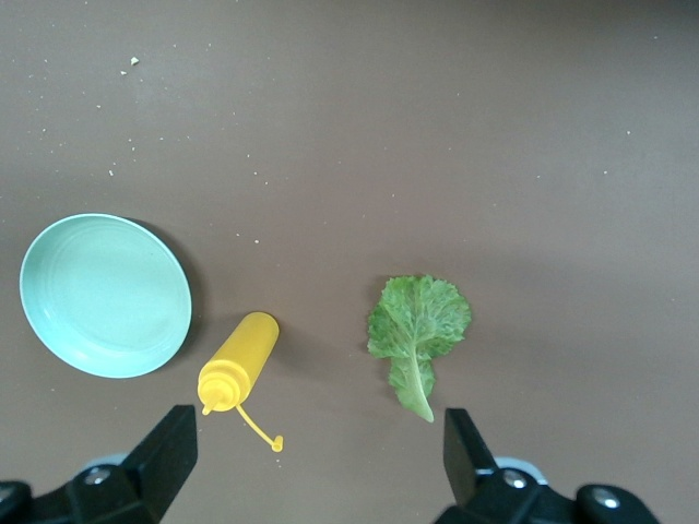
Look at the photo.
<question>Figure out whether the mint-green plate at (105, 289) lies left or right of the hand.
(a) right (b) left</question>
<answer>b</answer>
<question>In a straight line, how far is the yellow squeeze bottle from the fingertips?
(a) 13 centimetres (b) 21 centimetres</question>
<answer>b</answer>
<question>What advance is still needed to bring the fingertips level with the mint-green plate?
(a) 98 centimetres (b) 34 centimetres (c) 57 centimetres</question>
<answer>b</answer>
